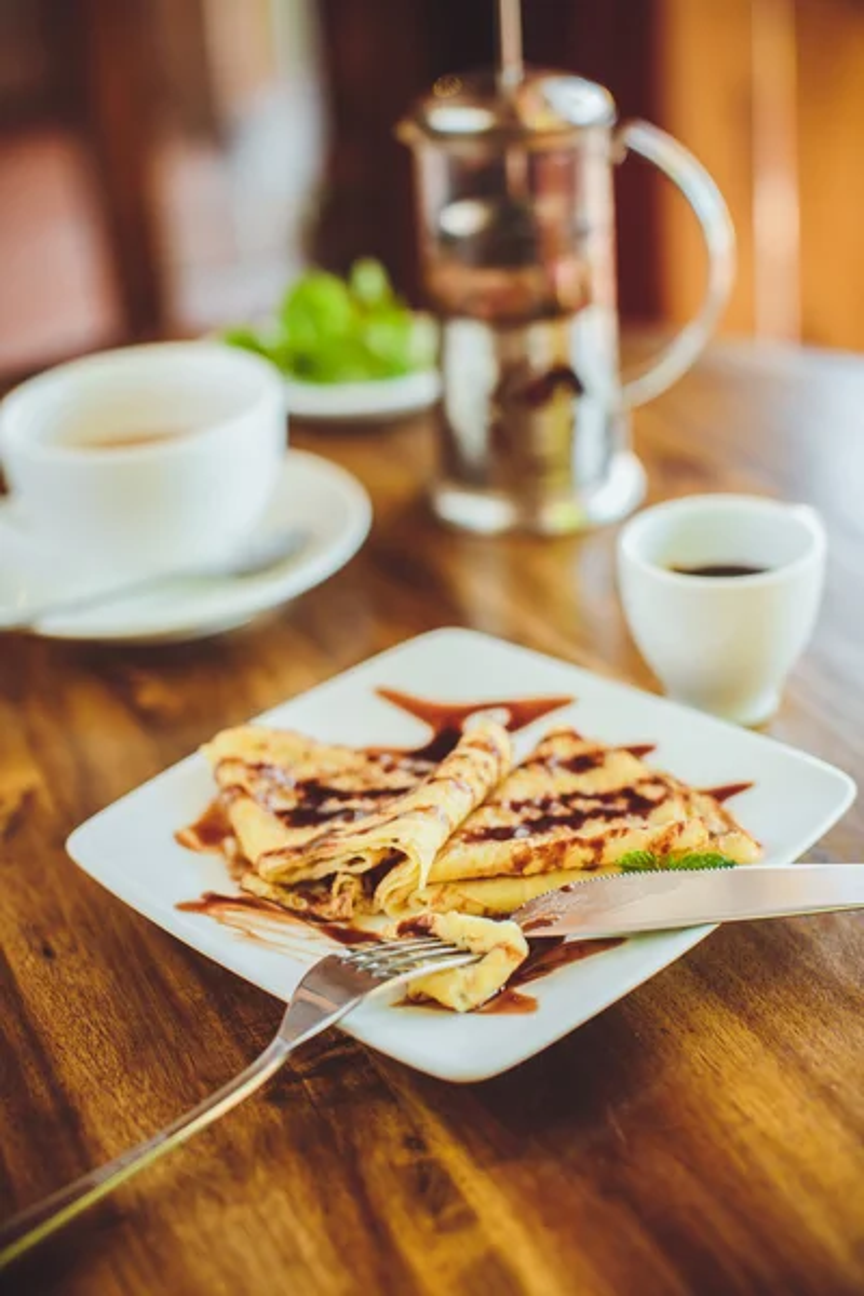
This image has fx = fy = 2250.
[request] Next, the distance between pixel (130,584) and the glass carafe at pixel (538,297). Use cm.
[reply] 20 cm
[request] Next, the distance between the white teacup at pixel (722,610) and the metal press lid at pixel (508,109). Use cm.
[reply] 24 cm
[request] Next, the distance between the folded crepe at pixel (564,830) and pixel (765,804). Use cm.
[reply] 7 cm
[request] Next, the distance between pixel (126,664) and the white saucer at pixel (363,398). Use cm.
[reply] 25 cm
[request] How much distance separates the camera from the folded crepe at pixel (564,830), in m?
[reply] 0.70 m
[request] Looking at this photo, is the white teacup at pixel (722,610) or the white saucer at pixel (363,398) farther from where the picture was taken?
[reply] the white saucer
